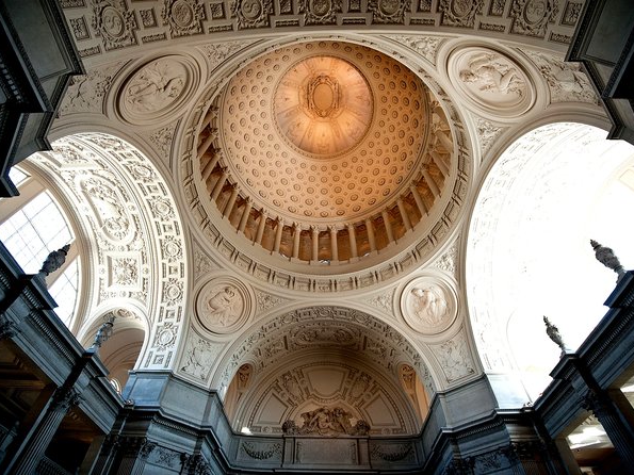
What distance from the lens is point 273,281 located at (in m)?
17.7

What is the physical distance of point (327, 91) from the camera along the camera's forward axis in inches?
796

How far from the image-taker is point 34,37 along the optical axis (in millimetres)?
6763

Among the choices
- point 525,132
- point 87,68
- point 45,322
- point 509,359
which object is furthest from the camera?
point 509,359

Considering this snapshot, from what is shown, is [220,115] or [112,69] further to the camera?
[220,115]

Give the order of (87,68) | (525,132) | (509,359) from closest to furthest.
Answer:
1. (87,68)
2. (525,132)
3. (509,359)

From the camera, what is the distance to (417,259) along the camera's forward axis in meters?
17.1

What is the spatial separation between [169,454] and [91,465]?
2.28 m

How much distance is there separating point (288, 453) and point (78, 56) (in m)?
16.2

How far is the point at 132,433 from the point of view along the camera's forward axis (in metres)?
12.7

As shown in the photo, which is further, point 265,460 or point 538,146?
point 265,460

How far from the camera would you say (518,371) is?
1464 centimetres

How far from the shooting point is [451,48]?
10.8 m

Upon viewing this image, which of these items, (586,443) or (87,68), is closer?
(87,68)

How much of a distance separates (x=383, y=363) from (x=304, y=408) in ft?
14.2

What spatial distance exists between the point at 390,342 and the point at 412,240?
4599 millimetres

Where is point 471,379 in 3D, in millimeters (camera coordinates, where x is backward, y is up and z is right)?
(-14741, -5180, 5620)

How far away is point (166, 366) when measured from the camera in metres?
14.7

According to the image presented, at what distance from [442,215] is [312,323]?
24.6ft

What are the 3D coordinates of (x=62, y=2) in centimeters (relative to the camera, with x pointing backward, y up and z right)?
(-736, 432, -469)

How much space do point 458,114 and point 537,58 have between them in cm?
415

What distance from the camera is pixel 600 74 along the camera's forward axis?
714cm

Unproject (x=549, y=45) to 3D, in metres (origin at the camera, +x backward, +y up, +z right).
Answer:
(-7.99, 3.79, 4.57)
